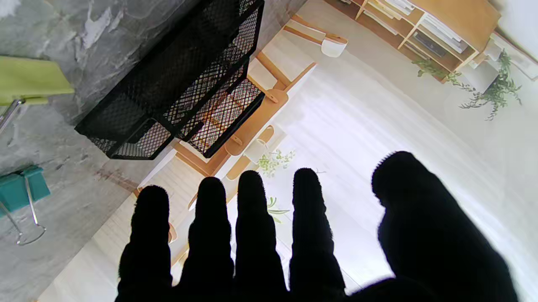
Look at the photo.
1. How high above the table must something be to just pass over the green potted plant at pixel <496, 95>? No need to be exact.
Approx. 44 centimetres
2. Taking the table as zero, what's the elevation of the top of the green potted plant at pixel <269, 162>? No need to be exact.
Approx. 20 centimetres
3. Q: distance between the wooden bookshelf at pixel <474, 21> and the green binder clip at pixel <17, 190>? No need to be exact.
Approx. 79 centimetres
